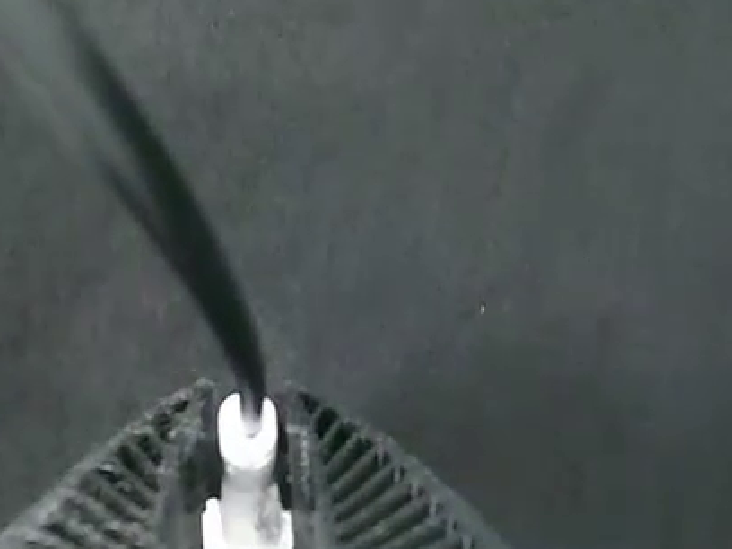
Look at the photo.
If I'm looking through this camera, how far away is the point at 634,411? Report lengths in centimeters. Round it.
20 cm
Let me know the depth of the point at 506,0. Report lengths in centimeters. Round it.
22 cm
So how far away from us is the point at 583,225 in this picture? Report lengths in centimeters. Round it.
21 cm
Work out how far the black table seen at 598,151 is from the camera's viewpoint. Report lengths in centimeters. Round it.
21 cm
Quick one: depth of the point at 510,492? Report lengths in centimeters. Round it.
19 cm
The point at 365,162 is less than 40 cm from camera, true?
yes
Find the distance between the point at 488,481 and the camera. Report lengths in centimeters. Round it.
19 cm
